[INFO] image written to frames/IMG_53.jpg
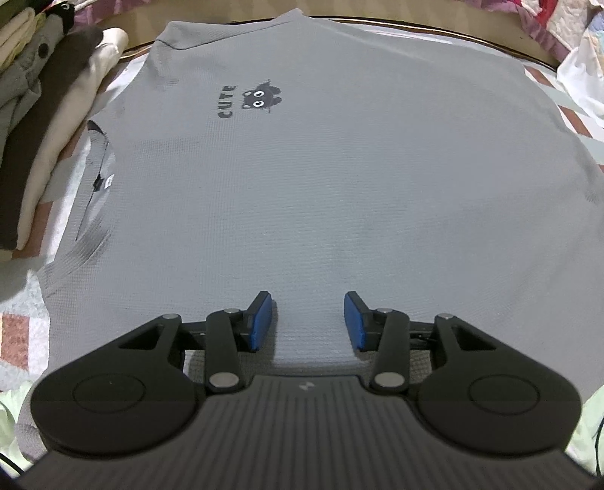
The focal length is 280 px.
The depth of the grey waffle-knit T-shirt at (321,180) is 21.3 cm.
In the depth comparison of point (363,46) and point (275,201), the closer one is point (275,201).
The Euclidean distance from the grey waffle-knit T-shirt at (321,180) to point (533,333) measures 20.9 cm.
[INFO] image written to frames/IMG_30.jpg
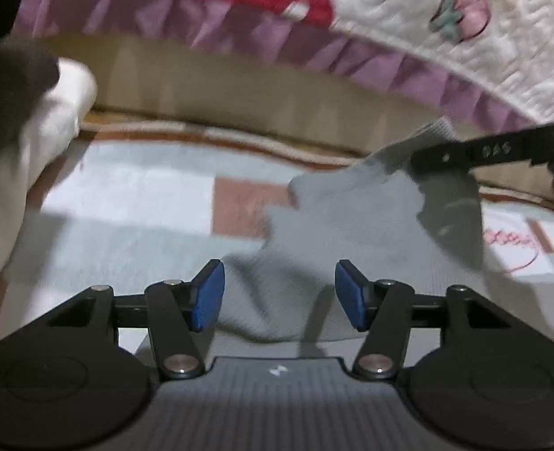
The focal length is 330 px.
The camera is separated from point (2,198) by 15.9 cm.
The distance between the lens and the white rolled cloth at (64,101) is 20.8 cm.
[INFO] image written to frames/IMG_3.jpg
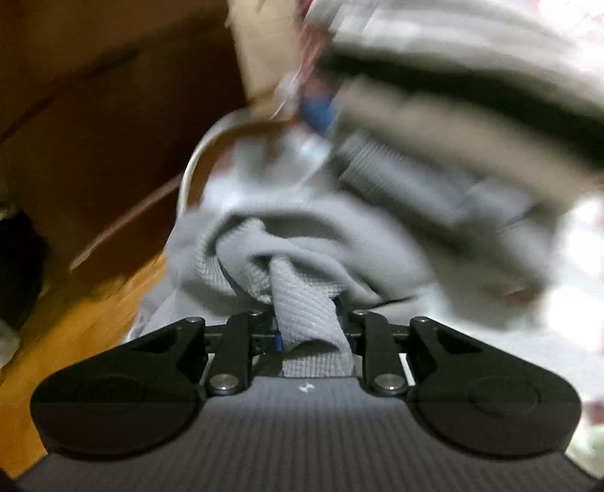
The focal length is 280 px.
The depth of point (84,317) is 31.0 cm.
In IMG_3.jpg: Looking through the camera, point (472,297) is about 27.1 cm away.
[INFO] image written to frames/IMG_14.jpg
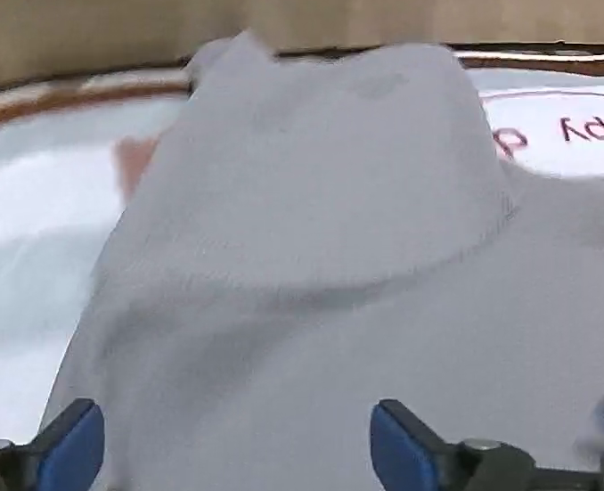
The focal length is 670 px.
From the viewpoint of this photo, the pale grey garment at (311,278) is 27.0 cm away.
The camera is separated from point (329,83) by 34.7 cm.
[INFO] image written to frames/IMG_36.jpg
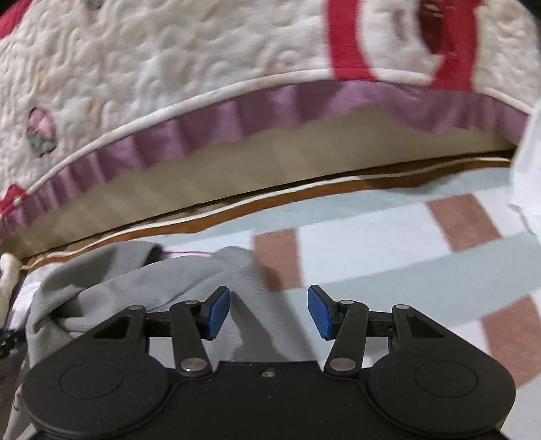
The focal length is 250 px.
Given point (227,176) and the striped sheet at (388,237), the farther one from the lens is point (227,176).
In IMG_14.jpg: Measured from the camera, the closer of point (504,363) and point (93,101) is point (504,363).
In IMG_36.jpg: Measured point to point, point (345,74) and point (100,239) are 40.1 cm apart.
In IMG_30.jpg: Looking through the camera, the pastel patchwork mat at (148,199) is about 24.9 cm away.
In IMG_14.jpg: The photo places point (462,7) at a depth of 43.3 cm.
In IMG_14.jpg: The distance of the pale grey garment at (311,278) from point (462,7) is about 26.6 cm.
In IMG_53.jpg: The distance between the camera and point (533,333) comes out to 15.1 cm.
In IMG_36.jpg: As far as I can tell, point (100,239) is 34.2 cm from the camera.
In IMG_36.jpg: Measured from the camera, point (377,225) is 22.3 cm away.
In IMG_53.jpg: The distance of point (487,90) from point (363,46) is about 17.4 cm.
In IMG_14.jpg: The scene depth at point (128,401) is 22.6 cm.
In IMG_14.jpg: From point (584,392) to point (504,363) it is 3.7 cm.
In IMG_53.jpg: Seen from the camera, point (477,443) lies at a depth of 3.4 cm.
